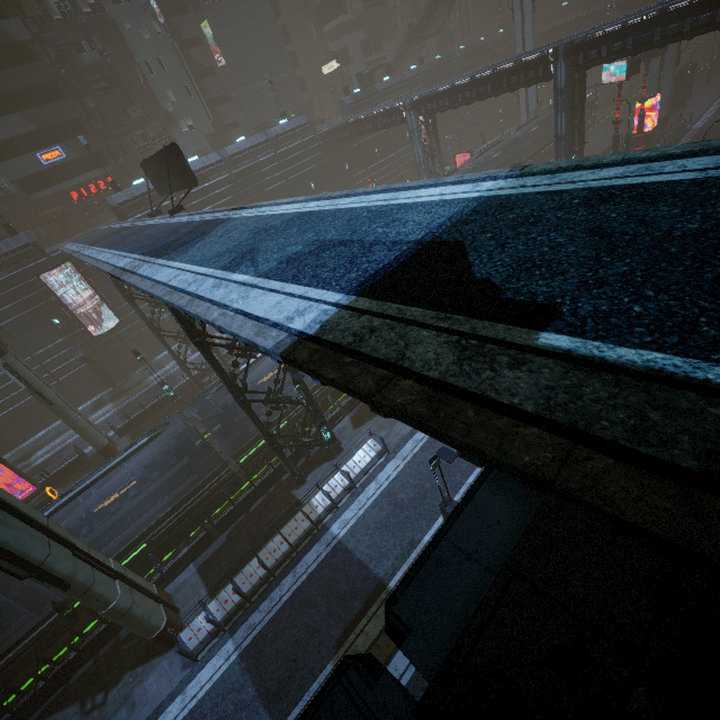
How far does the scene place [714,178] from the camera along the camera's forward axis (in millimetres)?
3455

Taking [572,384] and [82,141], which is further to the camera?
[82,141]

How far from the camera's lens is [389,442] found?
18.1 m

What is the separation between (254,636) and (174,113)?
174 ft

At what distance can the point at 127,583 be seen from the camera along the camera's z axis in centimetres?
1298

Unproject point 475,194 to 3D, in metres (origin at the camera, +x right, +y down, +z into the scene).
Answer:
(1.74, -2.51, 5.45)

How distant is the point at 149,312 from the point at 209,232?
1162 inches

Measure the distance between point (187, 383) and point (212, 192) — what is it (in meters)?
20.4

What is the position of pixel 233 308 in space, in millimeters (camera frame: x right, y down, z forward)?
(-1800, -728, 5121)

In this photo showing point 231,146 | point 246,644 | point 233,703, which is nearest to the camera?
point 233,703

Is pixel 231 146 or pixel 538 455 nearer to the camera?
pixel 538 455

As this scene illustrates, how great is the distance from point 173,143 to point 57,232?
107 feet

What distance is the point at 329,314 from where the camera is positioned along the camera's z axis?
3916 millimetres

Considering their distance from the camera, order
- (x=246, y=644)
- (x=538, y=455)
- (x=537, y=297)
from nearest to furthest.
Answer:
(x=538, y=455) < (x=537, y=297) < (x=246, y=644)

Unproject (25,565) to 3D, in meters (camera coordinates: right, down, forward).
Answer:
(-9.11, 5.59, 9.80)

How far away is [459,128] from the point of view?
57.1 m

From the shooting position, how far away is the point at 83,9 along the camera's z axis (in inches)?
1425

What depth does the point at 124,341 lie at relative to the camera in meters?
34.7

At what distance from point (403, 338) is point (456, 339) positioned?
463 millimetres

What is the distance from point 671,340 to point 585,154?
186 ft

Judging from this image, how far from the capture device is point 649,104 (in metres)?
39.5

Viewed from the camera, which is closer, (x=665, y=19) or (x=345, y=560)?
(x=345, y=560)

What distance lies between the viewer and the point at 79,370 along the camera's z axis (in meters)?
32.9
